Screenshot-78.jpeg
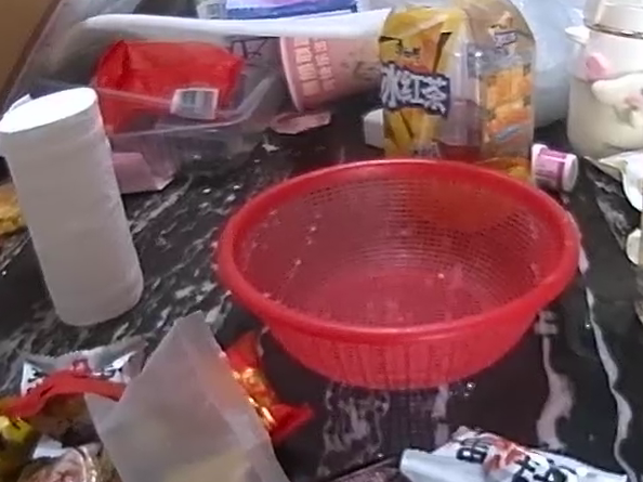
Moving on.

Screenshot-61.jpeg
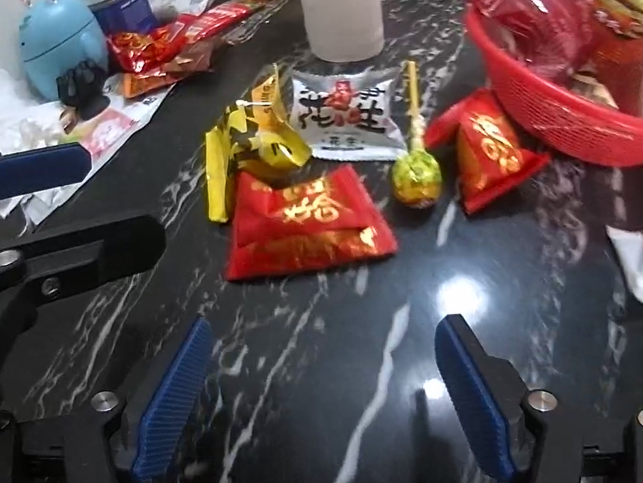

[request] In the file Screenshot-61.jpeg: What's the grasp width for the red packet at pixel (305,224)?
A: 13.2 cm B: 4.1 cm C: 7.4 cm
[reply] B
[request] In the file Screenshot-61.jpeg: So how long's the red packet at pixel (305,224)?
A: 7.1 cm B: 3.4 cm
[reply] A
